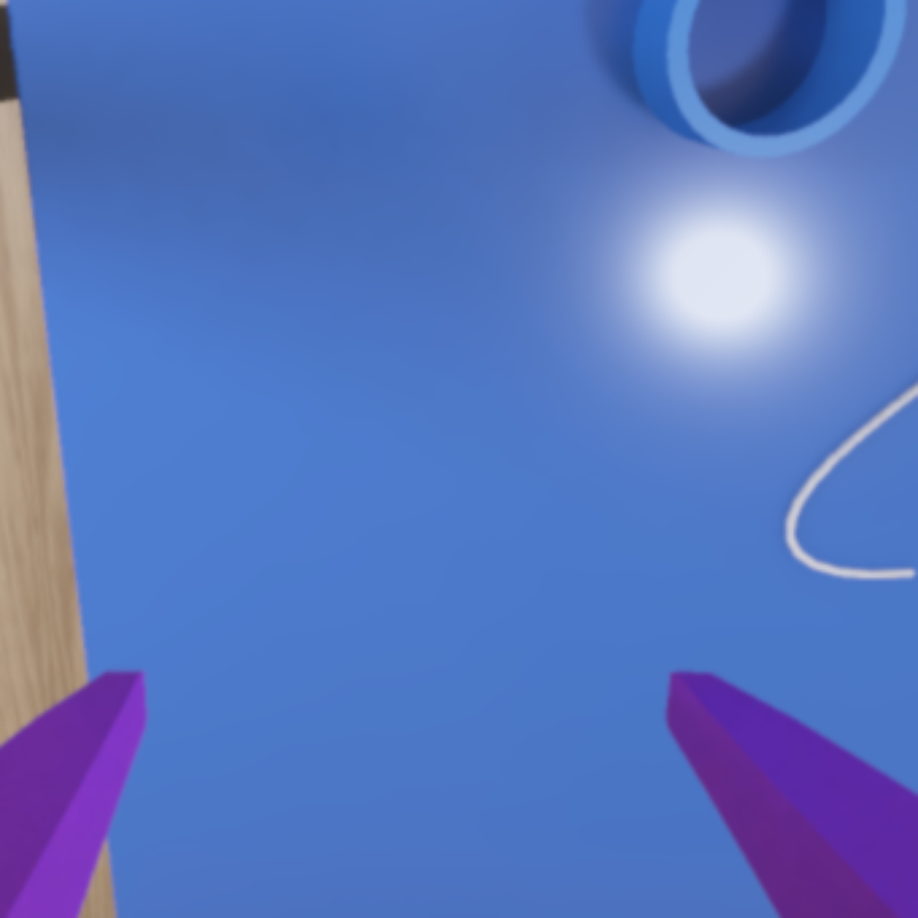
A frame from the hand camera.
axial distance tip to the roll of tape at (x=846, y=44)	294 mm.
TCP correction for the roll of tape at (x=846, y=44)	203 mm to the right; 144 mm up.
fingertips to the spot at (x=120, y=241) along approach axis	335 mm.
pre-approach TCP alignment for the spot at (x=120, y=241)	118 mm to the left; 64 mm up.
gap fingertips the spot at (x=311, y=571)	389 mm.
